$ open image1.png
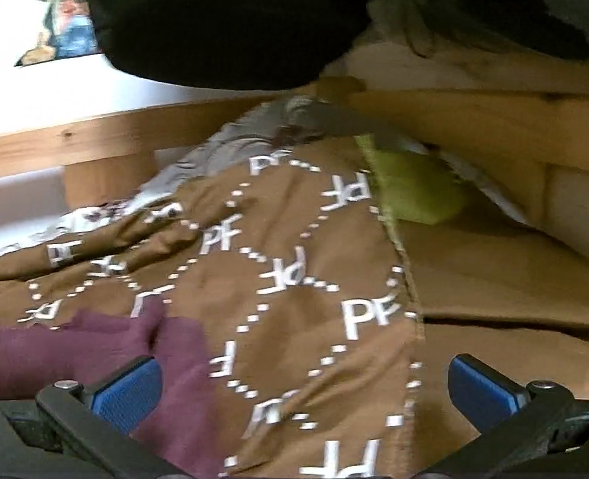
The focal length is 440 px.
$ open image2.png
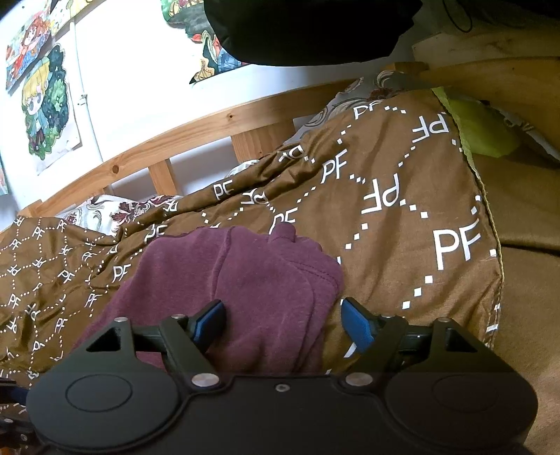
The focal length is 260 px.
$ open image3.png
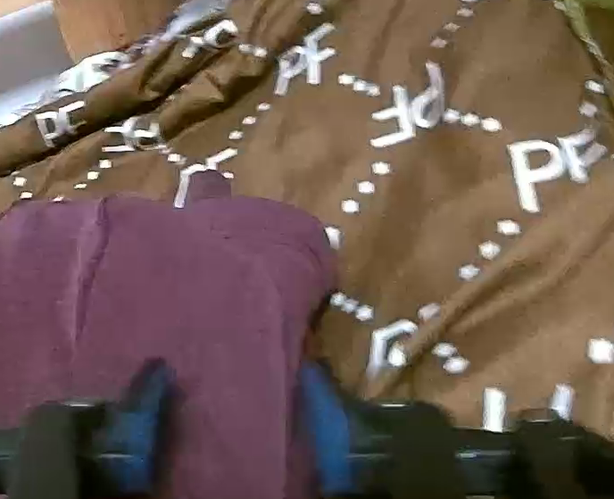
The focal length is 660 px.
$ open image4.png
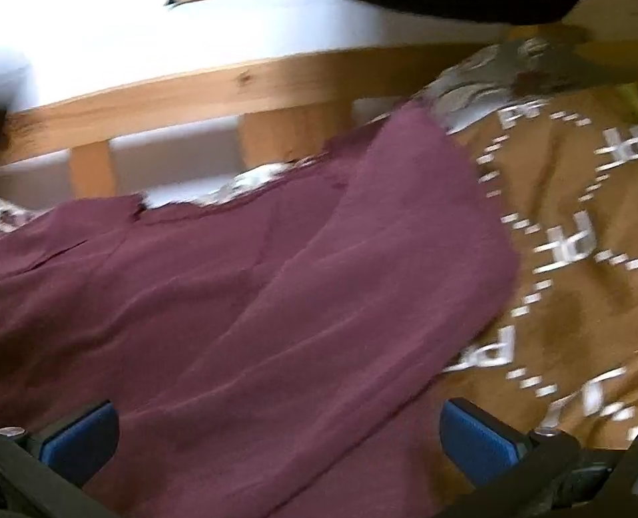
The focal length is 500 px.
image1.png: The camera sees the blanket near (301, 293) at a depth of 25.9 cm.
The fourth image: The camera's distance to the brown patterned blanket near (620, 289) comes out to 18.9 cm.
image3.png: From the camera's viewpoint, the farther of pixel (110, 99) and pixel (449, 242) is pixel (110, 99).
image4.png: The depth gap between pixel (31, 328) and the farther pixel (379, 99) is 20.8 cm.
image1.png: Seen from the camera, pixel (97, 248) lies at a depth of 33.7 cm.
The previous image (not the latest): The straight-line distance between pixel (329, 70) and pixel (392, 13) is 3.8 cm.
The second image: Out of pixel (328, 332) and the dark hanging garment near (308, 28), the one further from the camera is the dark hanging garment near (308, 28).
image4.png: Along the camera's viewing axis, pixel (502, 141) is 27.7 cm out.
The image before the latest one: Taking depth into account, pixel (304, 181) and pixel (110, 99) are 13.1 cm apart.
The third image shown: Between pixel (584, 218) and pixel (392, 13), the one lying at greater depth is pixel (392, 13).
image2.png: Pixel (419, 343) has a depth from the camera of 7.7 cm.
